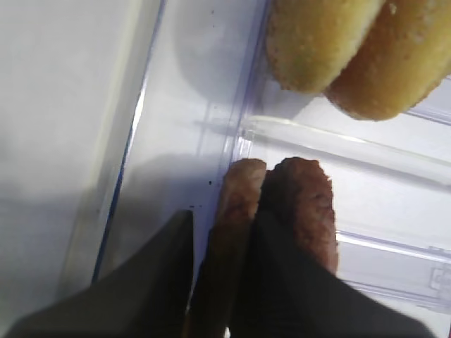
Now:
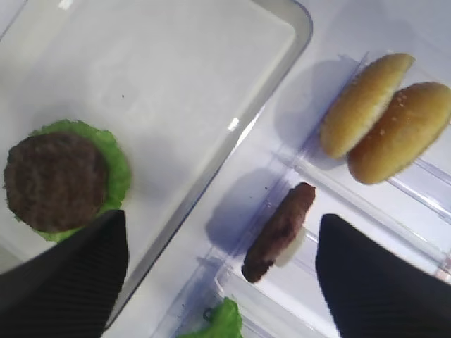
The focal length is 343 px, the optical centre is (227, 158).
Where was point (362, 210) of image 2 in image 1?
[356, 159]
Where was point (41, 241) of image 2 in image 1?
out of view
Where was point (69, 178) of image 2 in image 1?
out of view
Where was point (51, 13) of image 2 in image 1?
out of view
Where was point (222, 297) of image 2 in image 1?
out of view
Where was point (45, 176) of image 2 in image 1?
out of view
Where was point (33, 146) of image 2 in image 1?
out of view
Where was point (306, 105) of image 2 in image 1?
[222, 28]
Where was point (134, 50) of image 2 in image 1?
out of view
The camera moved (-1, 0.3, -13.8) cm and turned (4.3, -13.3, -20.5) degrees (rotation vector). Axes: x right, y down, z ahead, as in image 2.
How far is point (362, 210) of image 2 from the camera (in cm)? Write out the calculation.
Match in image 1: (356, 159)
Lens distortion: small
With the camera's turn undone = (356, 159) rotated by (-4.3, 13.3, 20.5) degrees = (442, 253)
Shift in x = 442 - 362 = 80 px
Pixels from centre = 442 - 227 = 215 px
Depth = (focal length * move right - pixels from centre * move ahead) / shift = (343 * (-1) - 215 * (-13.8)) / 80 = (-343 - (-2967)) / 80 = 2624 / 80 = 32.8 cm
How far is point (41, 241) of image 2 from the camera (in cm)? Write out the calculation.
Match in image 1: out of view, so can't triangulate
Depth by eye: about 34.6 cm
